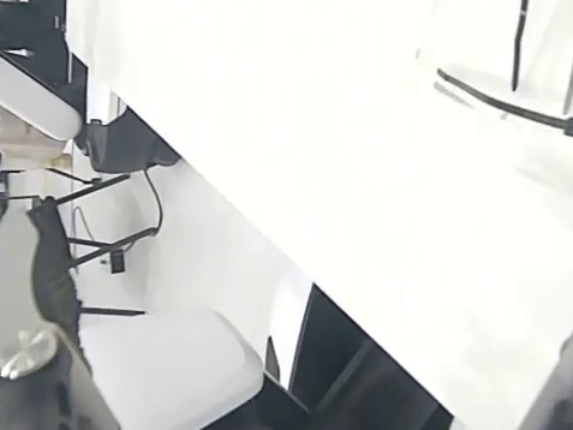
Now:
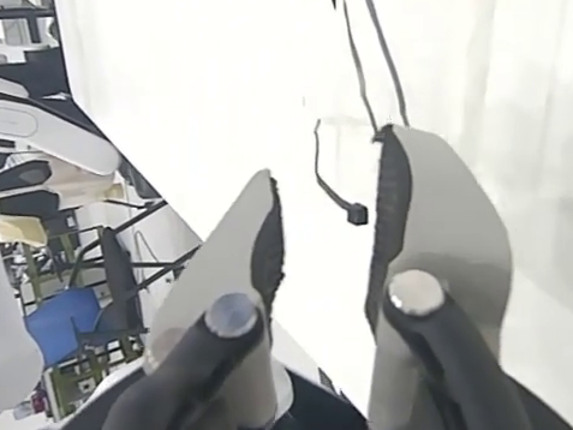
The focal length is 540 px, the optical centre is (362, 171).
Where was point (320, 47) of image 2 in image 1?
out of view
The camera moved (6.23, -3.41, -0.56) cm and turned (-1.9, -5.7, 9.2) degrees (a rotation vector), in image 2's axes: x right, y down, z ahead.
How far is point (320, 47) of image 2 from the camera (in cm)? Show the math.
Match in image 1: out of view, so can't triangulate
Estimated depth ≈ 22.3 cm
